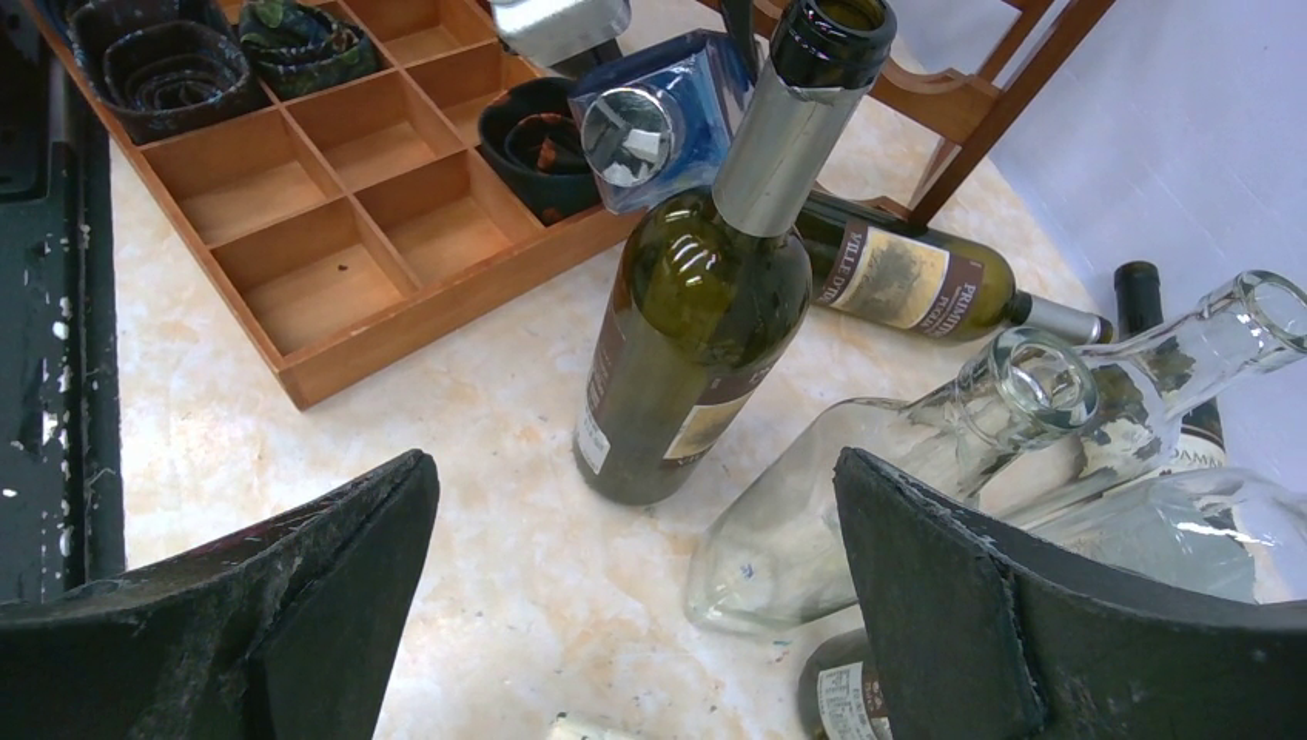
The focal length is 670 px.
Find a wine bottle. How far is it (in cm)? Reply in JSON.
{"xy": [709, 296], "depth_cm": 23.1}
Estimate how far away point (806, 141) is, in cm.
18.2
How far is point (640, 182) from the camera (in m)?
0.262
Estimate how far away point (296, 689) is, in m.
0.089
